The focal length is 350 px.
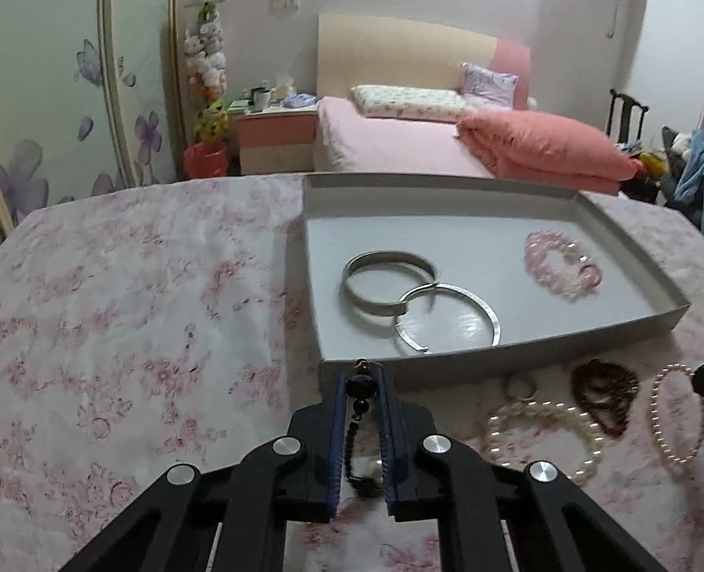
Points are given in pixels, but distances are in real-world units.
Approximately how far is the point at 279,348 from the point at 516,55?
8.581 feet

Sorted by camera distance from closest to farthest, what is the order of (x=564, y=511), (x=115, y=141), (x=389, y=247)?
1. (x=564, y=511)
2. (x=389, y=247)
3. (x=115, y=141)

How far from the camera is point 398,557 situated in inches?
4.55

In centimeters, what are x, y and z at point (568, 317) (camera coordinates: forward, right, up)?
(23.2, 16.9, -2.4)

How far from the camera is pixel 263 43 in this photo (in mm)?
1687

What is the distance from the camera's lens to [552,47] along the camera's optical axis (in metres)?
1.84

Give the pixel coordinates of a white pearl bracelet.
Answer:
(548, 441)

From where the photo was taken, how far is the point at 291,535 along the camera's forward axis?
12.2 cm

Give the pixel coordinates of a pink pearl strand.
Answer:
[677, 416]

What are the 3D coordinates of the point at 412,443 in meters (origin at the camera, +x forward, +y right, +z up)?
(0.080, 0.015, -0.040)

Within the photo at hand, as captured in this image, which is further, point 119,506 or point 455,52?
point 455,52

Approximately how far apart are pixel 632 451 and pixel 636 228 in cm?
38.2

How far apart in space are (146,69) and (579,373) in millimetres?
1973

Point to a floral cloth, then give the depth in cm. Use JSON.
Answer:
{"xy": [110, 320], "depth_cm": 20.6}

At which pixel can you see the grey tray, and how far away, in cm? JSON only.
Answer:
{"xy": [559, 343], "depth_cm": 17.6}

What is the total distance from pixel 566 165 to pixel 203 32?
6.334 feet

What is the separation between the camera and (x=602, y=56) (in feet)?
6.10

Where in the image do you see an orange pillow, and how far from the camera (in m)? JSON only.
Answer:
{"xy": [536, 146], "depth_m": 1.075}

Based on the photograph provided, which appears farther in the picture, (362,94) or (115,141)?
(362,94)

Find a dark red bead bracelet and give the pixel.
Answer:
(607,390)

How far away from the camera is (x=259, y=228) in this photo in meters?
0.30

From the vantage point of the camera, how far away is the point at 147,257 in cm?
26.3

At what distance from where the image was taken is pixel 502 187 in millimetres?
341
